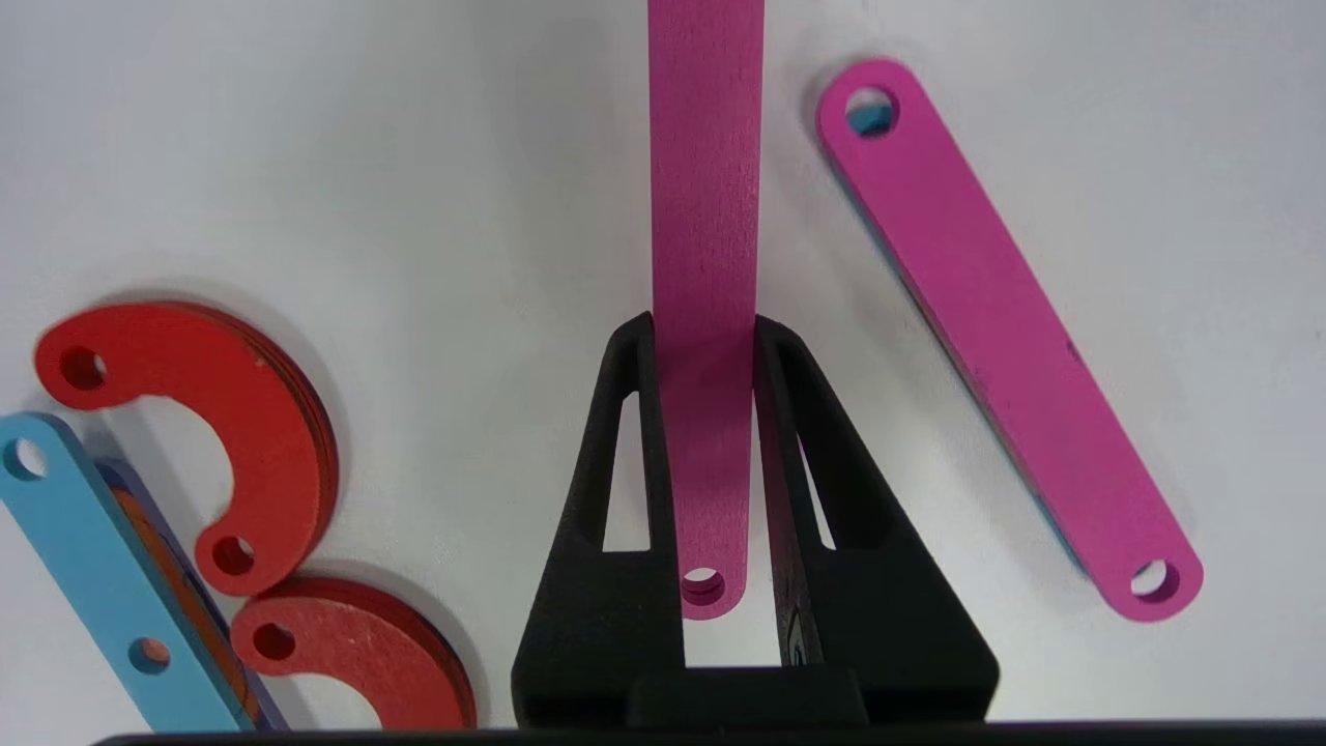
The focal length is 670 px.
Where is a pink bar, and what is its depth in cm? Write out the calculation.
Location: (704, 187)
Endpoints: (652, 310), (755, 310)
Apparent size = 755 − 652 = 103 px
Actual size ≈ 1.8 cm
Distance = focal length × actual size / apparent size = 670 × 1.8 / 103 = 11.7 cm
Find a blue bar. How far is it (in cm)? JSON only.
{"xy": [92, 570], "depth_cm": 14.6}
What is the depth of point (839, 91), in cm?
12.2
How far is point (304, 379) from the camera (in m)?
0.147
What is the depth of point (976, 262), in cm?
12.7
